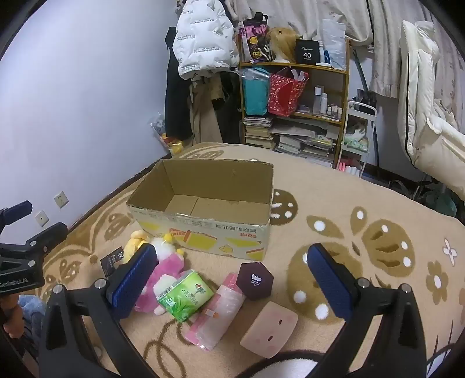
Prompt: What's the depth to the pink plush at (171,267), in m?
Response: approximately 0.257 m

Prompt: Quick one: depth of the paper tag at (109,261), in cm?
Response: approximately 28.2 cm

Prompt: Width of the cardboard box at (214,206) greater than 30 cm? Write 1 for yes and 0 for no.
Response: 0

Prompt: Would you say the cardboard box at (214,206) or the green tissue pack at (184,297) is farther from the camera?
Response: the cardboard box

